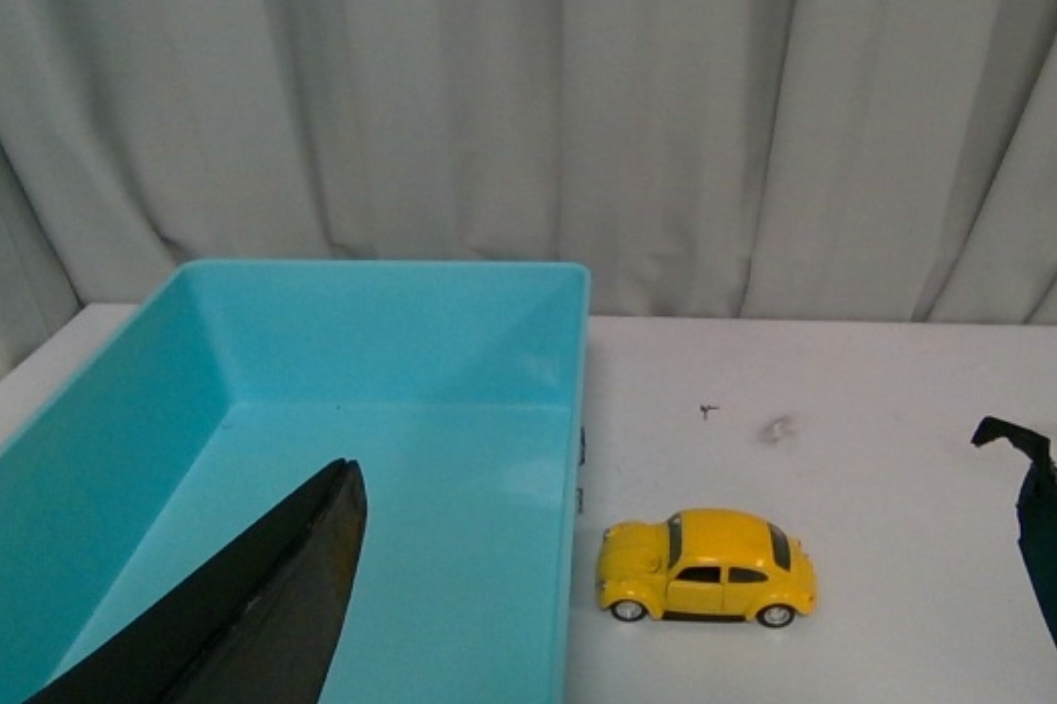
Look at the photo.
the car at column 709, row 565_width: 2 inches.
